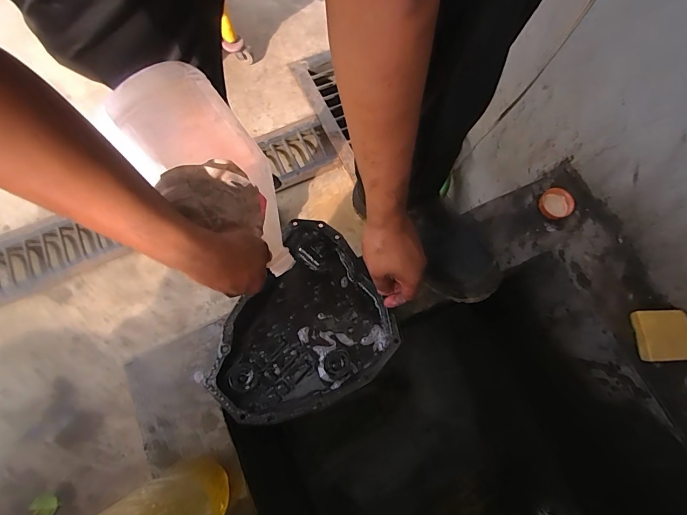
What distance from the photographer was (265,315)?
599mm

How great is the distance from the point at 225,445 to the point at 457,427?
0.721 m

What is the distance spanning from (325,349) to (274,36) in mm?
1349

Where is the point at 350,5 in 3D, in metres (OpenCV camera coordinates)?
(0.005, -0.189, 0.284)

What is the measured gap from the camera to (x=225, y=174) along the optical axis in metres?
0.398

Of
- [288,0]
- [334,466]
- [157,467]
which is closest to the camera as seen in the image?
[157,467]

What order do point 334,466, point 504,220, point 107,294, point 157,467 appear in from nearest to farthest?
point 157,467 → point 504,220 → point 334,466 → point 107,294

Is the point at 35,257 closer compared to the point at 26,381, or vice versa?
the point at 26,381

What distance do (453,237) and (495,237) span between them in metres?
0.123

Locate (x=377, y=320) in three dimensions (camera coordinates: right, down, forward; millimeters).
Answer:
(54, 101, 601)

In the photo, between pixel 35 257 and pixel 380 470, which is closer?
pixel 380 470

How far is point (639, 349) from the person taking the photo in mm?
580

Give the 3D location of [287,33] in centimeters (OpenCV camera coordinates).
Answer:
(-21.7, -87.4, 147.1)

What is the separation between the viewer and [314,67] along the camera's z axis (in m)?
1.398

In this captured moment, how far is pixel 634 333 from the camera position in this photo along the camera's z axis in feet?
1.937

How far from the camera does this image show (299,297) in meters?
0.686

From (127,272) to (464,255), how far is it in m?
1.015

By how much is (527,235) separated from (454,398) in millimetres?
619

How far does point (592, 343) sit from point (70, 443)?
4.110 ft

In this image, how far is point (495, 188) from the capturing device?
3.004 ft

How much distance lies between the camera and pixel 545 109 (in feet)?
2.232

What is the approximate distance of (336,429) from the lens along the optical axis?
104.4 centimetres
